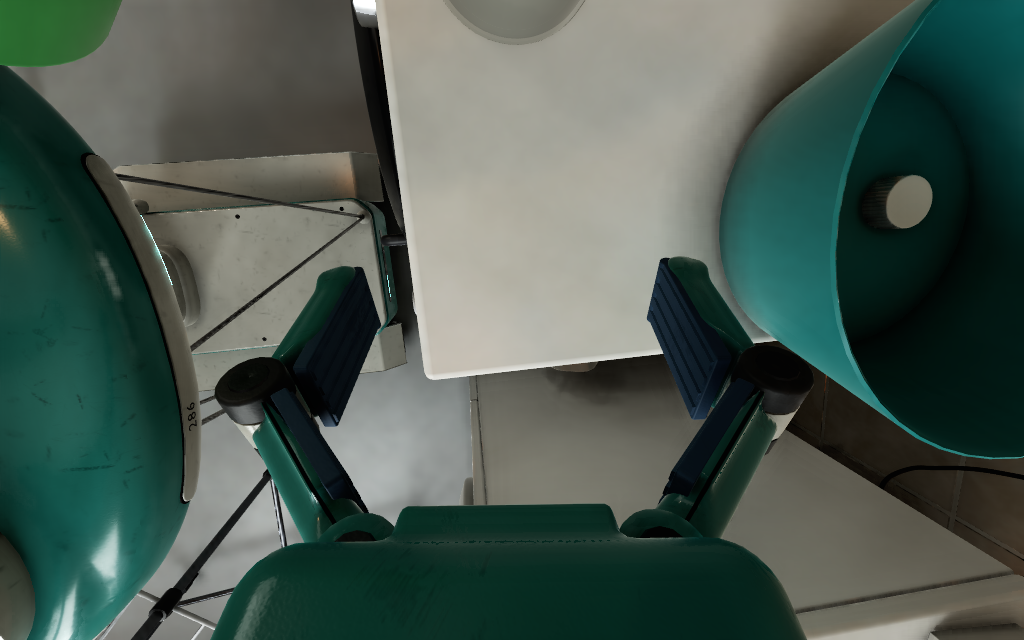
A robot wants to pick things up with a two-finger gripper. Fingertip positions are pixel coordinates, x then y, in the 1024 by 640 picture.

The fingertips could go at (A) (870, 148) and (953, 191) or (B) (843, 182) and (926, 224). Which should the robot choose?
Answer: B

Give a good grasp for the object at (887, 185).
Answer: [[881, 243], [891, 161]]

